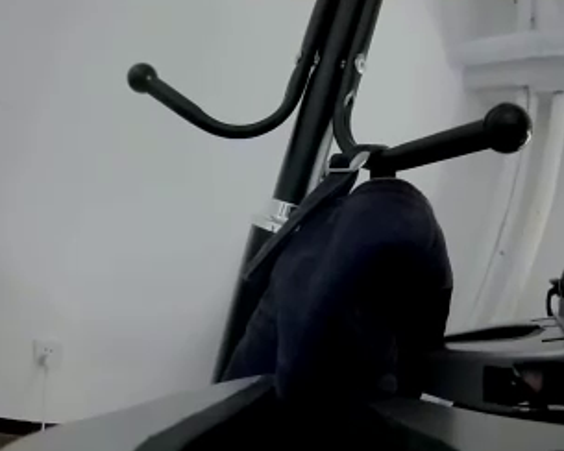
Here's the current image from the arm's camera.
<question>Depth estimate for the ball-tipped hook at (509, 119), please. Tell me briefly.</question>
<answer>About 0.089 metres.</answer>
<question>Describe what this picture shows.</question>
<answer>A dark fabric item, perhaps a bag or garment, hangs by a strap from a black stand with curved, ball-tipped hooks, in front of a pale wall.</answer>
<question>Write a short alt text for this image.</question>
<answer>Dark fabric item hanging on a black coat stand beside a white wall.</answer>
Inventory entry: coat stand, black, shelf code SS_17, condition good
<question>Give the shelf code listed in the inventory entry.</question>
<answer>SS_17</answer>
